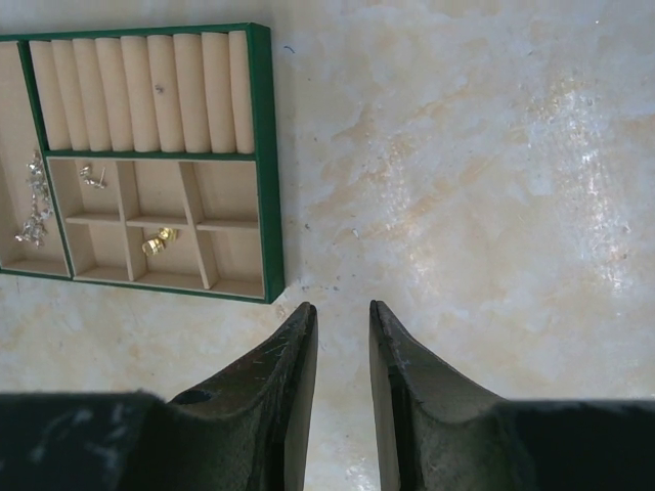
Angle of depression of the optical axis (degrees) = 65
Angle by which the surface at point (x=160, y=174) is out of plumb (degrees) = 90
